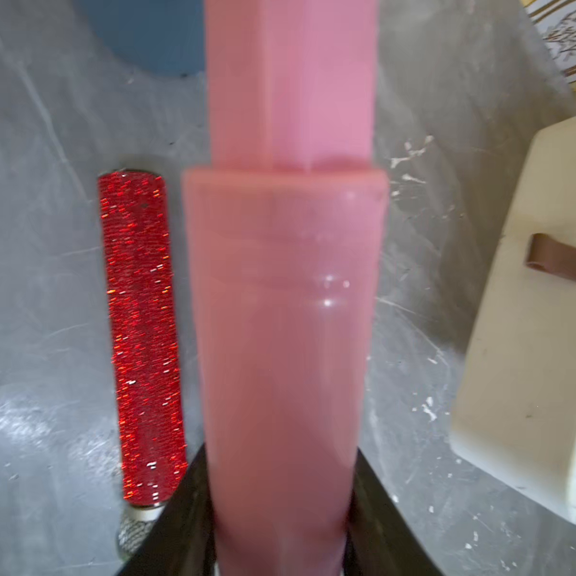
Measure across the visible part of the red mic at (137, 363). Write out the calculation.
True span ≈ 3.8 cm
Edges: (113, 365), (179, 361)
Span in pixels = sqrt((179 - 113)^2 + (365 - 361)^2) = 66 px
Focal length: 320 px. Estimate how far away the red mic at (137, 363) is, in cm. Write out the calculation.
Distance = focal length * true span / span in pixels = 320 * 3.8 / 66 = 18.4 cm
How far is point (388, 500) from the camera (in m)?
0.072
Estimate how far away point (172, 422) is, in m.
0.198
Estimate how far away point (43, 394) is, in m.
0.201
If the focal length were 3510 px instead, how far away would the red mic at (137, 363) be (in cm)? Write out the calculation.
Distance = focal length * true span / span in pixels = 3510 * 3.8 / 66 = 202.1 cm
